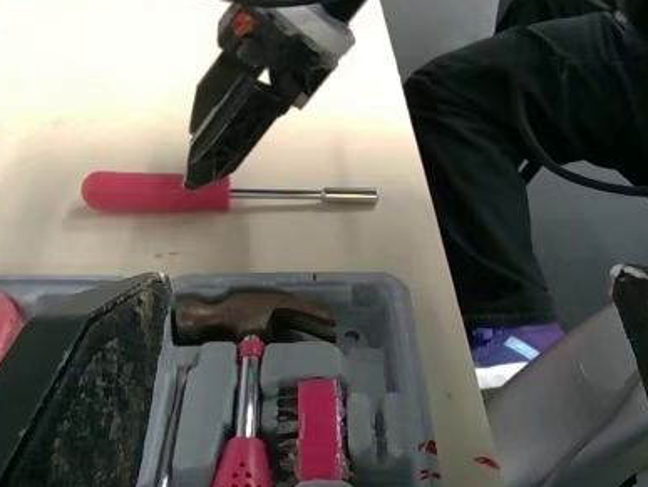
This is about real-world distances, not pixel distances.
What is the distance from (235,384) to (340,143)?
21.7 cm

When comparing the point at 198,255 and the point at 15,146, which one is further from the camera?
the point at 15,146

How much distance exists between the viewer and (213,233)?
0.374m

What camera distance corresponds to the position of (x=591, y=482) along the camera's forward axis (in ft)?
1.297

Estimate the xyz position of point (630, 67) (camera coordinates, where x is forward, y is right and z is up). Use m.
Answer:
(0.831, 0.394, 0.226)

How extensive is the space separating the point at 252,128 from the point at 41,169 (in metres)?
0.171

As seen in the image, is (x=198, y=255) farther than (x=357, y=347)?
Yes

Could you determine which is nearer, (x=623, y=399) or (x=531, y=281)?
(x=623, y=399)

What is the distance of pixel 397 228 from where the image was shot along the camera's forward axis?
1.223 ft

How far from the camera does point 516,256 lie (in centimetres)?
87.4

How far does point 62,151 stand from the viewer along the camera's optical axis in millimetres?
443

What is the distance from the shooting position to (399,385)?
10.47 inches

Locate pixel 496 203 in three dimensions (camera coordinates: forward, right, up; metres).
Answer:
(0.903, 0.238, 0.056)

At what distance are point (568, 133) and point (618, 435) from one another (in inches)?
23.60

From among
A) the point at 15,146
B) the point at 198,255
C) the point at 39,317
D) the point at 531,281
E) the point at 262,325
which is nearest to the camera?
the point at 39,317

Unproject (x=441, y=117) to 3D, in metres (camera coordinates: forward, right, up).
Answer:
(0.947, 0.170, 0.182)

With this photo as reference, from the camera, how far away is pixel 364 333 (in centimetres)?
29.3

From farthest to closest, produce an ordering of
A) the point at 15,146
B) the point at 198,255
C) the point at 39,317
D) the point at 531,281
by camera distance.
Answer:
the point at 531,281
the point at 15,146
the point at 198,255
the point at 39,317

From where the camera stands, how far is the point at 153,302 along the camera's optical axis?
9.8 cm

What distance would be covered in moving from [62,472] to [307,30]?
269 mm

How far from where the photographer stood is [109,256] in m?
0.363

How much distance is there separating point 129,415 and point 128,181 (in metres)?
0.318

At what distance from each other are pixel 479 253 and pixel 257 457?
69.7 centimetres
